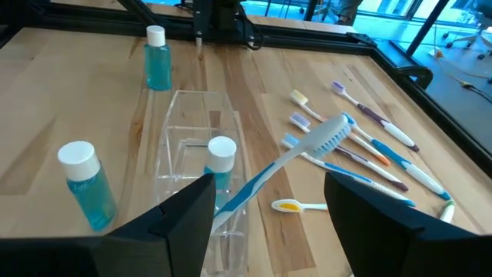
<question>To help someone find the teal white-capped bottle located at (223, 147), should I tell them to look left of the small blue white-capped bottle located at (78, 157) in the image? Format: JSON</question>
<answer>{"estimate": "no"}</answer>
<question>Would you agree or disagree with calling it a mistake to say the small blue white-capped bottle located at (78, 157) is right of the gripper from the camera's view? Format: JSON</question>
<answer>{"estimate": "agree"}</answer>
